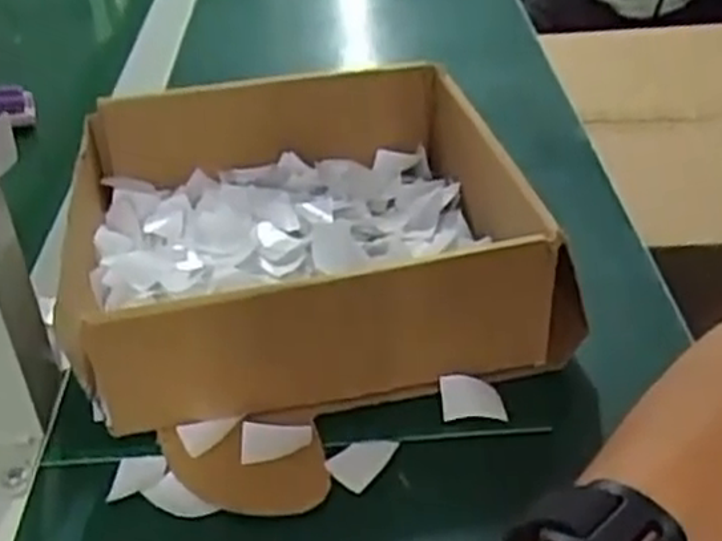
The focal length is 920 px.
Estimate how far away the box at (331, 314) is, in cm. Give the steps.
Edges: (53, 318), (565, 241)
True span ≈ 26.6 cm
Apparent span = √((565 − 53)² + (318 − 241)²) = 518 px
Depth = focal length × true span / apparent span = 920 × 26.6 / 518 = 47.2 cm
